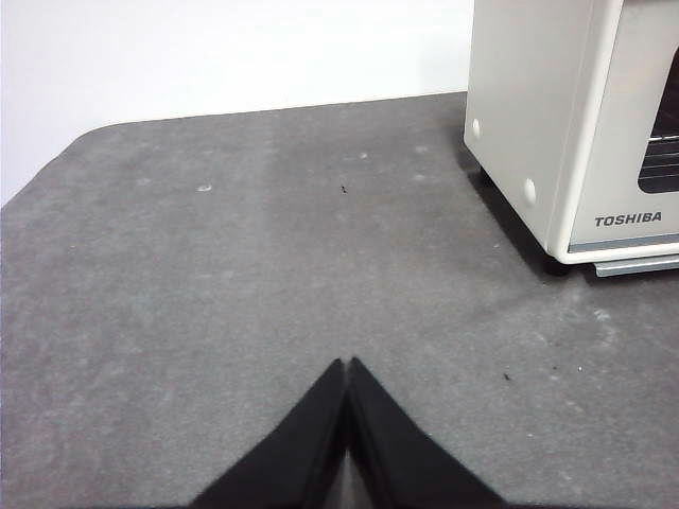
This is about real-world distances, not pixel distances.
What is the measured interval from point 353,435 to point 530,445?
6.11 inches

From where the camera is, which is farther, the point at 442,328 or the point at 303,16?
the point at 303,16

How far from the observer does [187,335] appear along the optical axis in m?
0.32

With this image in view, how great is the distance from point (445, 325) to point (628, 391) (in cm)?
10.4

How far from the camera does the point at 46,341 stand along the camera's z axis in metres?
0.32

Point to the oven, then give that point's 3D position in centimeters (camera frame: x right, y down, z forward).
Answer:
(573, 127), at (12.4, -7.0, 26.7)

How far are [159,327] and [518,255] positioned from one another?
0.861 ft

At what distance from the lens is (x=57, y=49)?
25.45 inches

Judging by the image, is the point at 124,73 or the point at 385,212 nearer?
the point at 385,212

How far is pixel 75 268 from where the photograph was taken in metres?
0.39

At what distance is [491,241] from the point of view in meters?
0.38

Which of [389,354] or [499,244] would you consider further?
[499,244]

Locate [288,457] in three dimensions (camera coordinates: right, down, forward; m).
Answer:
(-0.010, 0.033, 0.078)

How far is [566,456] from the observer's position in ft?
0.74

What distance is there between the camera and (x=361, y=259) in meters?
0.38

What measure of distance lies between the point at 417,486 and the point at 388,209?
38.0 cm

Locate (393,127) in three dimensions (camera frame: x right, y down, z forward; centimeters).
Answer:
(5.8, -16.4, 62.1)

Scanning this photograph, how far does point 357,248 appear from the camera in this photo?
0.39 meters
